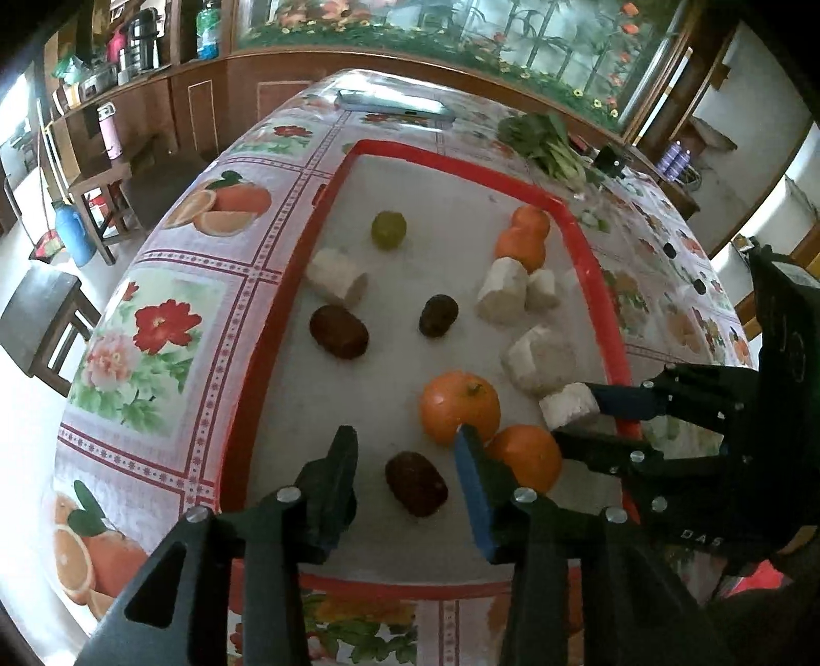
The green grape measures 0.9 in across.
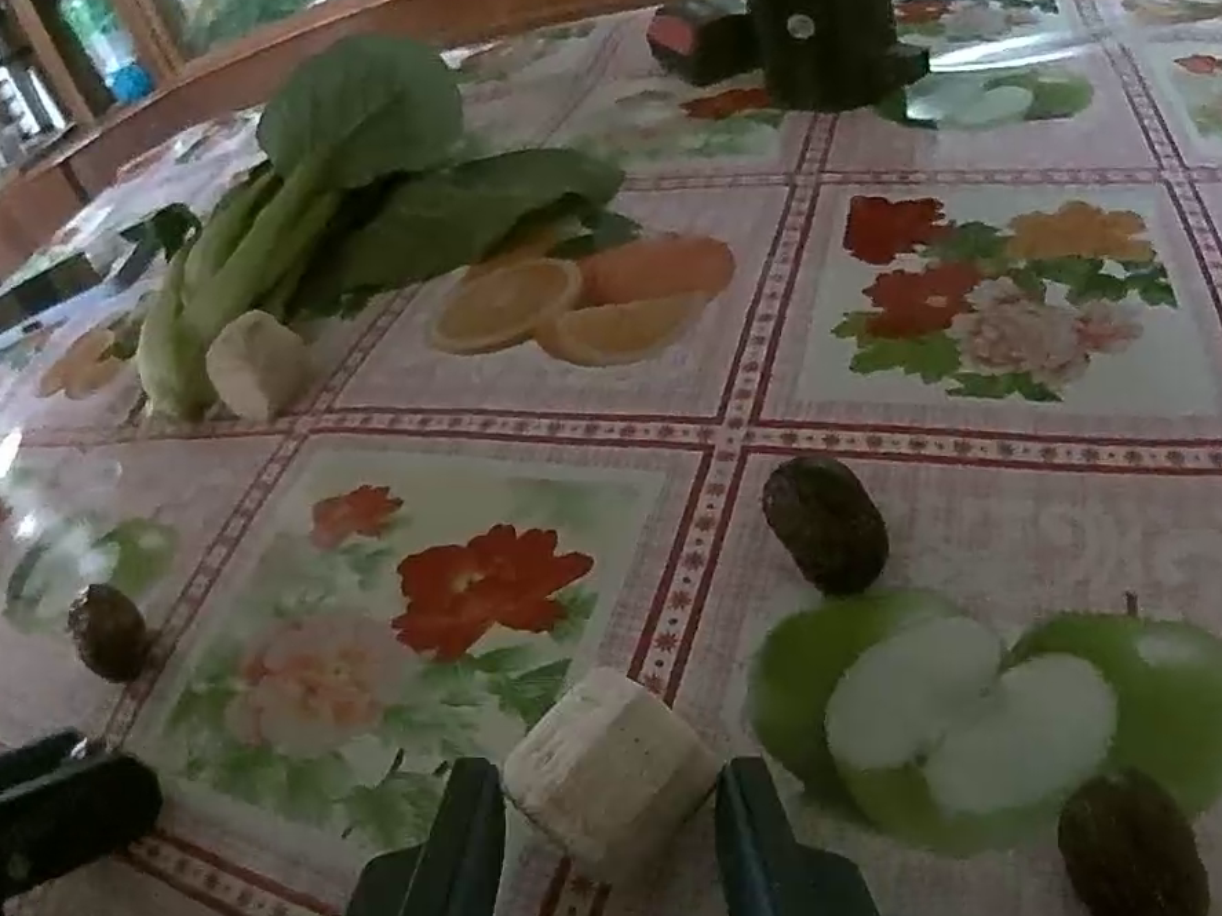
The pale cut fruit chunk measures 1.0 in across.
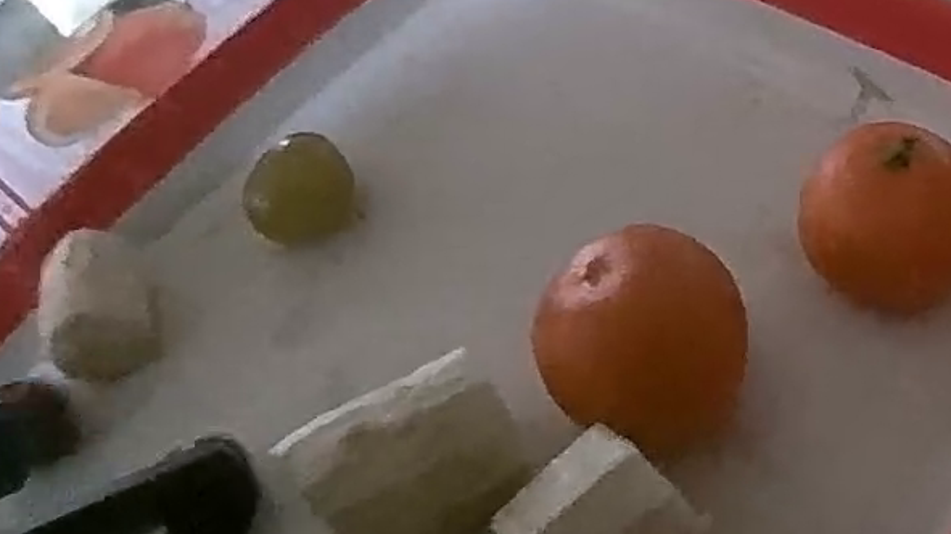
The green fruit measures 1.0 in across.
